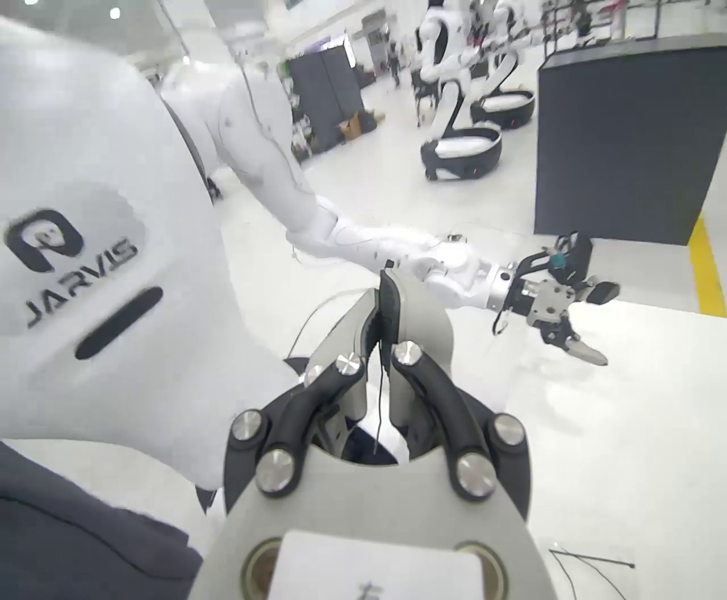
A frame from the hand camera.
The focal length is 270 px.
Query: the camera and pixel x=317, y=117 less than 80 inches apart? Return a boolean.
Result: false
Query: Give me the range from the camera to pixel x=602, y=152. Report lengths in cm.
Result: ~130.0 centimeters
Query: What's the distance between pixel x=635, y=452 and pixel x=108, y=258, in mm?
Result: ~605 millimeters
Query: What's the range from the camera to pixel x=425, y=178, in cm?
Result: ~277.3 centimeters
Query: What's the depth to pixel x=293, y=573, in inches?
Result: ~1.7 inches
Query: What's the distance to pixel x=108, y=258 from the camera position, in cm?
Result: ~16.0 centimeters
